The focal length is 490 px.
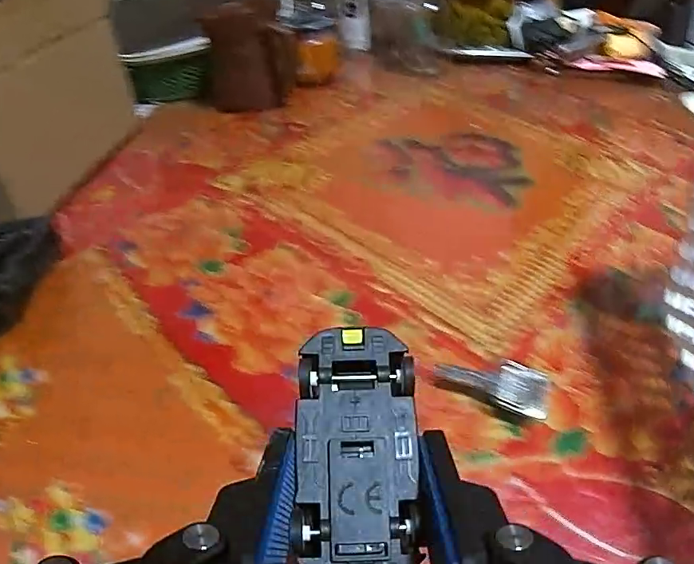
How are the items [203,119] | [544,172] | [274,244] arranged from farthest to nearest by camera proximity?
[203,119], [544,172], [274,244]

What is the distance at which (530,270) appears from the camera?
0.281 metres

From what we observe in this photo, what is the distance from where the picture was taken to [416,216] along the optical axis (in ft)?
1.076

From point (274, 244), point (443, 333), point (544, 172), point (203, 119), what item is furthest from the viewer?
point (203, 119)

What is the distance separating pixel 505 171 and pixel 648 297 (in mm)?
156

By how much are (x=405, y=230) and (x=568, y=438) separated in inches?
6.68

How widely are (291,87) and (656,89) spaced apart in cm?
45.8

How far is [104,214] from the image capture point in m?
0.376

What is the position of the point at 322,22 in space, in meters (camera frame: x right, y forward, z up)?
(-0.029, 0.503, 0.295)

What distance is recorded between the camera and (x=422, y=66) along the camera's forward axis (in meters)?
0.542

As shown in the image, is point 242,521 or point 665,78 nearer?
point 242,521

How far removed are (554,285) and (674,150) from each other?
261 millimetres

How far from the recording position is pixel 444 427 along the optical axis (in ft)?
0.691

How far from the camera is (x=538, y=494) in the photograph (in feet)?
0.594

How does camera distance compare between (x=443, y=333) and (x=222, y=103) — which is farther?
(x=222, y=103)

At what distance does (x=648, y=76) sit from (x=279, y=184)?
19.82 inches

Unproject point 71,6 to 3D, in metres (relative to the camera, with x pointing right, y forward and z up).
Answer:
(-0.261, 0.359, 0.266)

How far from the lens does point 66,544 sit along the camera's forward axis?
0.579 ft

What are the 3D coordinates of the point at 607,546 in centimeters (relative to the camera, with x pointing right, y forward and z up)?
(10.7, 15.8, -10.6)

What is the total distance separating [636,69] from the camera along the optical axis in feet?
1.636

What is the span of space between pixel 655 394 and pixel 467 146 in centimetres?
26.1

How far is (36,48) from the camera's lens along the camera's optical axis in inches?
13.07
